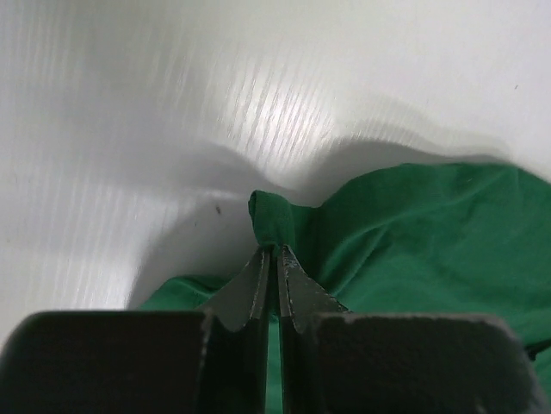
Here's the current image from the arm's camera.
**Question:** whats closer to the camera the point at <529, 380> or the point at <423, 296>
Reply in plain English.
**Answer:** Of the point at <423, 296> and the point at <529, 380>, the one nearer the lens is the point at <529, 380>.

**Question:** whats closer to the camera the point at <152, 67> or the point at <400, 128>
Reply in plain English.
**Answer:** Of the point at <400, 128> and the point at <152, 67>, the one nearer the lens is the point at <152, 67>.

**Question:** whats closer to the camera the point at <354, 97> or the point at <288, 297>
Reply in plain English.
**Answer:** Of the point at <288, 297> and the point at <354, 97>, the one nearer the lens is the point at <288, 297>.

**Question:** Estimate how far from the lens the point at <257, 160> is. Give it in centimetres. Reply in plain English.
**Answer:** Looking through the camera, the point at <257, 160> is about 16.7 cm away.

